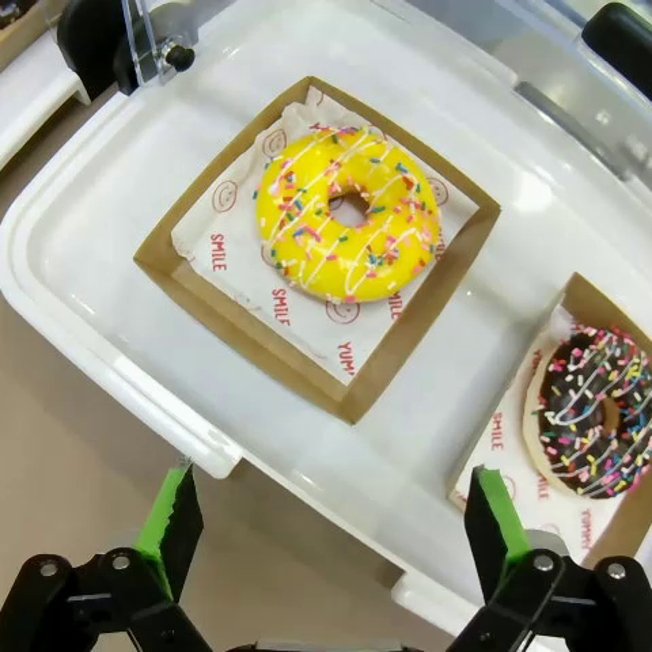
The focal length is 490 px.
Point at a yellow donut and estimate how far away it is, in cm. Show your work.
Position in the image: (336, 261)
Opposite edges: (287, 146), (404, 284)
Span in the image = √((404 − 287)² + (284 − 146)²) = 181 px
True span ≈ 9.0 cm
Depth = focal length × true span / span in the image = 490 × 9.0 / 181 = 24.4 cm
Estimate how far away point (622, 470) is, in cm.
21.7
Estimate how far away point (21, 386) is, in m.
0.238
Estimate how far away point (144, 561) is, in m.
0.094
